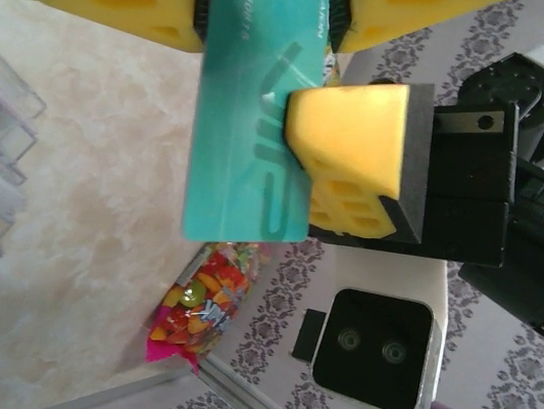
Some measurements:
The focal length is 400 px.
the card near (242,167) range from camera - 8.6 centimetres
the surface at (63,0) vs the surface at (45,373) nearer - the surface at (63,0)
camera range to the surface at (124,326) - 52.8 centimetres
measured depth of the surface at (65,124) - 34.2 centimetres
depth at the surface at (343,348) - 16.5 centimetres
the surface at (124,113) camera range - 38.7 centimetres
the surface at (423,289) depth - 16.2 centimetres
